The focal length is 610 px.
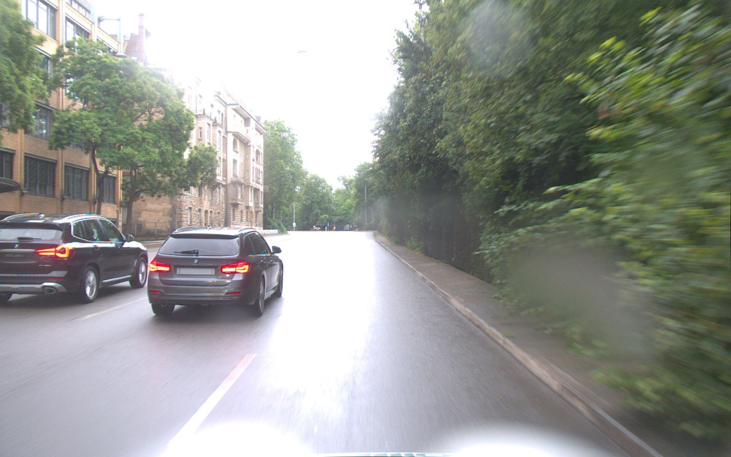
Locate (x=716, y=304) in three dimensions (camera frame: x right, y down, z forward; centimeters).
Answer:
(194, 42, 346)

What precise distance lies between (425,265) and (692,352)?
1754 centimetres

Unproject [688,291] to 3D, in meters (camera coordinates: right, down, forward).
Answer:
(1.84, 0.37, 3.58)

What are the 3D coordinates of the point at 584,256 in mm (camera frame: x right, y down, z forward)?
(2858, 411, 8248)

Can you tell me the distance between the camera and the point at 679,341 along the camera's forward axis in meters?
4.04

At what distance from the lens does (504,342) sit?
7991mm

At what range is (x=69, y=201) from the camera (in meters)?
52.2

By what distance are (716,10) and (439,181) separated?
19.5 m

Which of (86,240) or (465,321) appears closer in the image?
(465,321)

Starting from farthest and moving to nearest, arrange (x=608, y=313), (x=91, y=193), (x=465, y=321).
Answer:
(x=91, y=193) → (x=465, y=321) → (x=608, y=313)

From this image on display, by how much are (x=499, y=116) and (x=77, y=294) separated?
26.4 feet

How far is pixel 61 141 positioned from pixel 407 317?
38.3m

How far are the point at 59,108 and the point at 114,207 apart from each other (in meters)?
13.1

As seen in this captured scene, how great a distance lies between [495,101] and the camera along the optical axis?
871cm

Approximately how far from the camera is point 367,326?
949 cm

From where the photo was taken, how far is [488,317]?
9.50 m

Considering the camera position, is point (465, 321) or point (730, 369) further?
point (465, 321)

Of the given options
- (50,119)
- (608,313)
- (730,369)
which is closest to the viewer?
(730,369)

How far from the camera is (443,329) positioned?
9185 millimetres

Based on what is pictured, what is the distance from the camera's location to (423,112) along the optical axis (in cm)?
1991

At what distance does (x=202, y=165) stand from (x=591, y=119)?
51711mm

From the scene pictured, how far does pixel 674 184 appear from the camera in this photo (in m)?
4.04

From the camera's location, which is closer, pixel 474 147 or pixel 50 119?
pixel 474 147
